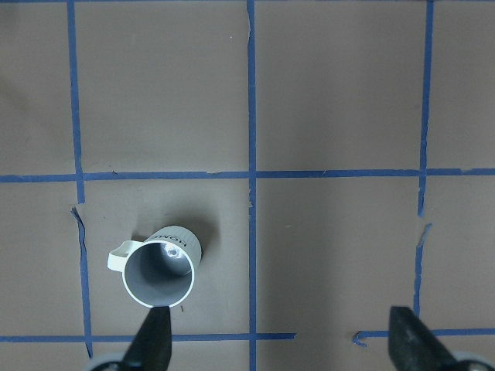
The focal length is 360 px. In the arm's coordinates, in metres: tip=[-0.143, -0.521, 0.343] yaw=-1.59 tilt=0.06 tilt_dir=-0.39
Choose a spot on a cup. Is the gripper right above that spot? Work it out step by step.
Cup: pixel (157, 267)
Going straight down, the gripper lands at: (255, 214)
Error right in the image ~ -0.140 m
Error up in the image ~ -0.073 m
Image right, in the arm's axes = (cos(yaw), sin(yaw)) = (cos(-1.59), sin(-1.59)) = (-0.019, -1.000)
Image up, in the arm's axes = (-sin(yaw), cos(yaw)) = (1.000, -0.019)
Move = error right * image right + error up * image up = -0.140 * (-0.019, -1.000) + (-0.073) * (1.000, -0.019) = (-0.070, 0.141) m
Target = tip + move = (-0.143, -0.521) + (-0.070, 0.141) = (-0.213, -0.380) m
Distance to move = sqrt((-0.070)**2 + 0.141**2) = 0.157 m
Lined up (within 0.02 m)? 0.157 >= 0.02, so no
